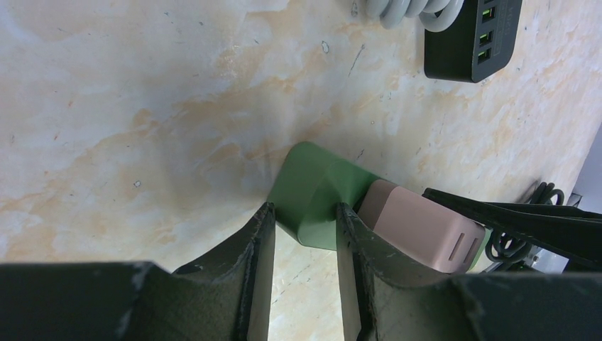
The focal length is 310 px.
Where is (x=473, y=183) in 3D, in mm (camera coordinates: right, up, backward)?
(167, -13, -303)

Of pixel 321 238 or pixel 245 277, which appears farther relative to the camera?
pixel 321 238

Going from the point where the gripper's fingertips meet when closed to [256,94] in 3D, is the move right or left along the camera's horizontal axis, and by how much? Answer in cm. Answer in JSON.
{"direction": "left", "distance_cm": 2.2}

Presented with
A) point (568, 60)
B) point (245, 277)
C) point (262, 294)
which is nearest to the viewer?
point (245, 277)

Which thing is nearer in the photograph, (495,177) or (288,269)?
(288,269)

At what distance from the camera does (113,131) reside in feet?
0.35

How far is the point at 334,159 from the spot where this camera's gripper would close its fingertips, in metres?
0.03

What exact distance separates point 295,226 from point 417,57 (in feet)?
0.43

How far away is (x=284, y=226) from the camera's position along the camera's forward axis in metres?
0.14

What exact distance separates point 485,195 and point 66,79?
0.36m

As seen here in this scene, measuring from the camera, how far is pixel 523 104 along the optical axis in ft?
1.01

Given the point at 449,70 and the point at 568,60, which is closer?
the point at 449,70

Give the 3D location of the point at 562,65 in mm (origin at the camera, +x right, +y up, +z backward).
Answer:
(282, 115, -333)

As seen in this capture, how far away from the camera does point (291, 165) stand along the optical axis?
0.15m

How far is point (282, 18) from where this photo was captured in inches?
5.09

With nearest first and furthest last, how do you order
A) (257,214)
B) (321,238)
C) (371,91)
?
(257,214) → (321,238) → (371,91)

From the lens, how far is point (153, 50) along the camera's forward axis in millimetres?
106

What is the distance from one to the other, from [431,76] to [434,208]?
10.5cm

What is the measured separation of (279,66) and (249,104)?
0.02 metres

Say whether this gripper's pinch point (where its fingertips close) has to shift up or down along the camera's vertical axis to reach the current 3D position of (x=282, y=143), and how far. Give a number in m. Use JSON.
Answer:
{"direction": "up", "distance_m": 0.033}

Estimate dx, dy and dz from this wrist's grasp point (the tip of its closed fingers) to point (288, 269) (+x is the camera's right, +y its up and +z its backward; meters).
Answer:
(-0.011, -0.041, -0.038)

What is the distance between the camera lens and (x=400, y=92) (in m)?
0.19

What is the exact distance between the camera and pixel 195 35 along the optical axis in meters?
0.11

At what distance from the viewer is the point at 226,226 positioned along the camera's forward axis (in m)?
0.15

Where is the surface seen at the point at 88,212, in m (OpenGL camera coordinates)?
(-0.080, -0.016, -0.112)

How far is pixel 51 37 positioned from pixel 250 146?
77 millimetres

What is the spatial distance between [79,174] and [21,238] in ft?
0.09
